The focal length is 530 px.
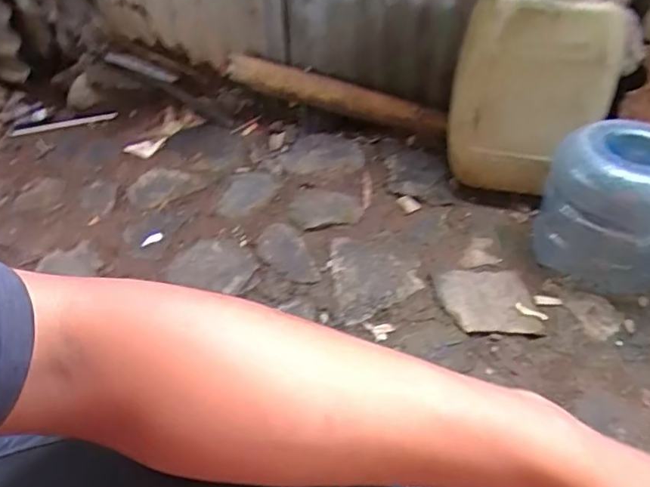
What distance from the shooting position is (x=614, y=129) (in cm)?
94.2

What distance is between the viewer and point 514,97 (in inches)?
39.28

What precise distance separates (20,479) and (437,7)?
1267mm

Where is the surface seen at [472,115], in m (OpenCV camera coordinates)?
(0.293, -0.254, 1.055)

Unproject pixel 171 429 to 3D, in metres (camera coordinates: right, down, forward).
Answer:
(-0.068, 0.083, 0.239)

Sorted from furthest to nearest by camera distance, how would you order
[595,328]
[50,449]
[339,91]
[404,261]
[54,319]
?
[339,91]
[404,261]
[595,328]
[50,449]
[54,319]

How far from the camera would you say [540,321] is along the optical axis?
93.1 centimetres

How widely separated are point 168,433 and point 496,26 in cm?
94.6

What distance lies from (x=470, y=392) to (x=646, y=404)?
730 mm

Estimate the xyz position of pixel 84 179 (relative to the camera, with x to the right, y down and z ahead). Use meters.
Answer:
(-0.515, -0.137, 1.160)

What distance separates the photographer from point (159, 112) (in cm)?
132.4

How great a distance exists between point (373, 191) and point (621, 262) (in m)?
0.510

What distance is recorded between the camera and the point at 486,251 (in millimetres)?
1056

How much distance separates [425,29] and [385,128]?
0.863ft

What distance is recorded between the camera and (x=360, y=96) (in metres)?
1.275

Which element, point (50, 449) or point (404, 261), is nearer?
point (50, 449)

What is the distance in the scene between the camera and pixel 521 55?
94.4cm

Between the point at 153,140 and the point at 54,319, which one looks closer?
the point at 54,319

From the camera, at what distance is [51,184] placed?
1.174m

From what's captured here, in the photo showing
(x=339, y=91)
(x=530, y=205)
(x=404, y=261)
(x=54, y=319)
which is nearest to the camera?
(x=54, y=319)

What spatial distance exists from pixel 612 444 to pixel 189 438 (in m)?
0.216

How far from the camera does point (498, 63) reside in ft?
3.179

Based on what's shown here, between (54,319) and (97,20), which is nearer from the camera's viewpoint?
(54,319)
